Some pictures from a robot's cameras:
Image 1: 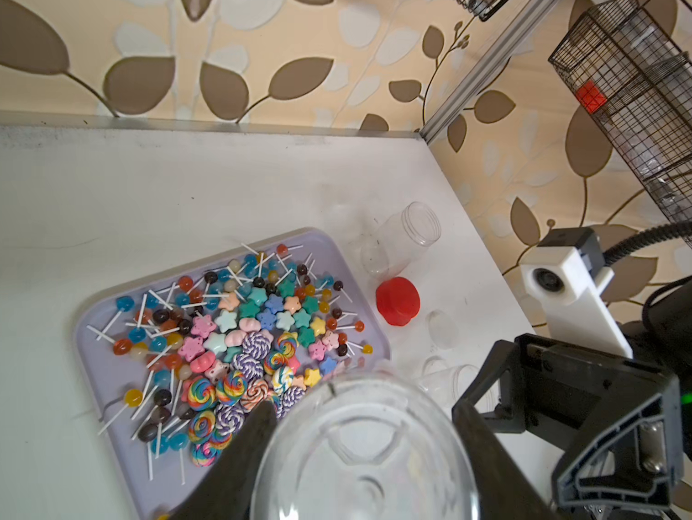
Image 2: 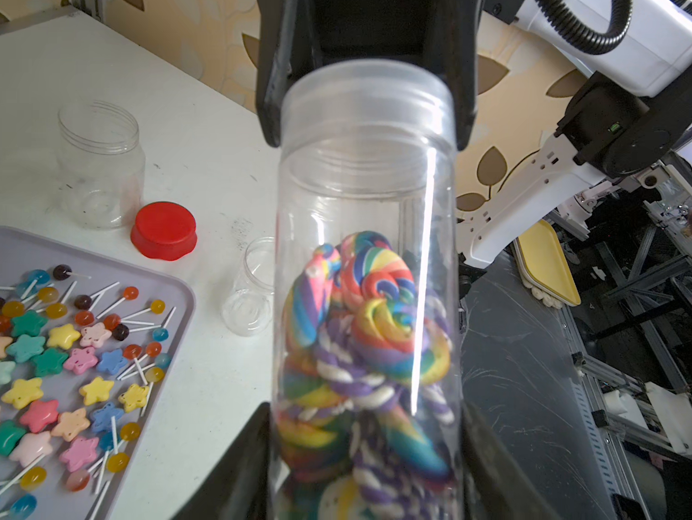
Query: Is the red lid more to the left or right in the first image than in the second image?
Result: Right
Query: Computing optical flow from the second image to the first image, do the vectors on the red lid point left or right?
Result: Right
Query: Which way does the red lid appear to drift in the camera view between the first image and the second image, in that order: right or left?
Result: Left
